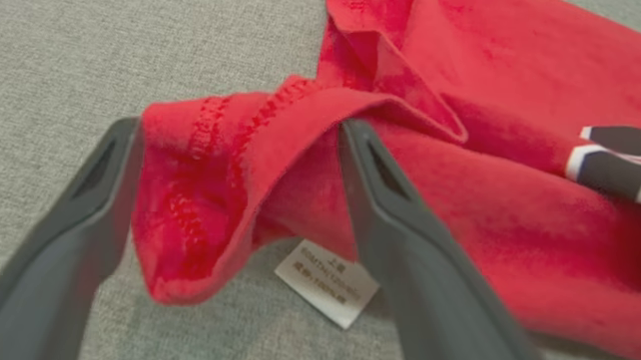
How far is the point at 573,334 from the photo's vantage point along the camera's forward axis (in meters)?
0.153

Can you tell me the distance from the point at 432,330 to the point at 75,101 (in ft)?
0.502

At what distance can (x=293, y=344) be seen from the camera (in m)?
0.143

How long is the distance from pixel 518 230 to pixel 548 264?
0.044 feet

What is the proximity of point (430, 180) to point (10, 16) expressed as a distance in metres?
0.188

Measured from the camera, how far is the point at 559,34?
0.227 m

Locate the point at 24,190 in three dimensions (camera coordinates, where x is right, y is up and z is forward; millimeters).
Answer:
(-96, -5, 146)

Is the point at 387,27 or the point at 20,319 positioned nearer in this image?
the point at 20,319

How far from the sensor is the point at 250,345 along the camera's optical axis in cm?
14.0

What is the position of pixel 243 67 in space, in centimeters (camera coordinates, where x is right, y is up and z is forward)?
(-3.1, 4.7, 19.7)

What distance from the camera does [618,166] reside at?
0.148 metres

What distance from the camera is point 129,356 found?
131 millimetres

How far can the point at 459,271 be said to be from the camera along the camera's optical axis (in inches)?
2.99

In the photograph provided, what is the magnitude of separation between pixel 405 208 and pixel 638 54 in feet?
0.648

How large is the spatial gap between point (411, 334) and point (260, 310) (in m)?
0.075

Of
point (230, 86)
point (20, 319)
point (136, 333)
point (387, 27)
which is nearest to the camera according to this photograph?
point (20, 319)

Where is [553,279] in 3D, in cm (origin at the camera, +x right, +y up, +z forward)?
(6.3, -2.6, 15.0)

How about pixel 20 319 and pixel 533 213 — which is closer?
pixel 20 319

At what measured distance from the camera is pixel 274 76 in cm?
19.8

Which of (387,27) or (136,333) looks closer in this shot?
(136,333)

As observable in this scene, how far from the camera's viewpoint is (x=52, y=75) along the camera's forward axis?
0.174m

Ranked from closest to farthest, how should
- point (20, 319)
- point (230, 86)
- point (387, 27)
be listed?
1. point (20, 319)
2. point (230, 86)
3. point (387, 27)
